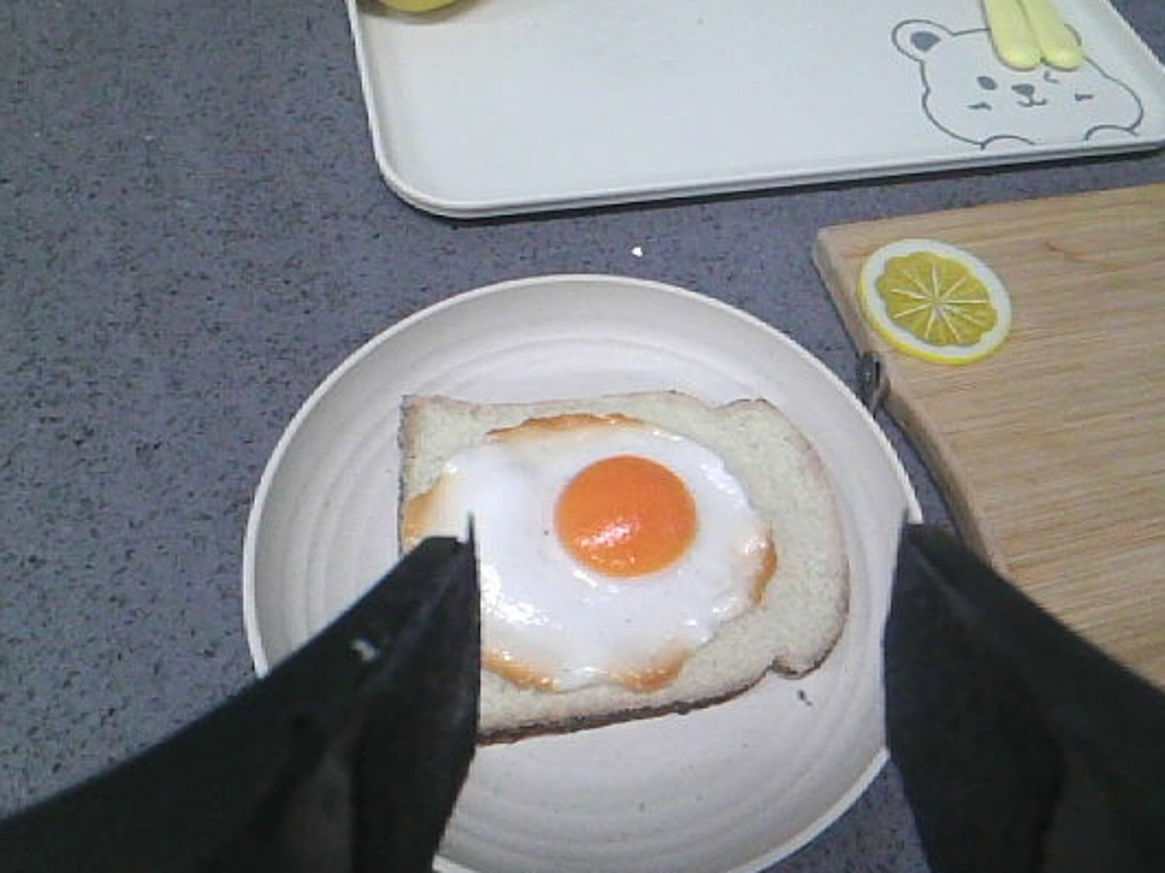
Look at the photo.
Input: Which sits in front relative to the camera, the round white dish or the white tray at (694, 29)?
Output: The round white dish.
Input: Is the lemon slice at (933, 299)'s width under 28 millimeters?
Output: No.
Input: how far the round white dish at (646, 812) from the white tray at (694, 29)
(in millimeters)
Output: Approximately 350 millimeters.
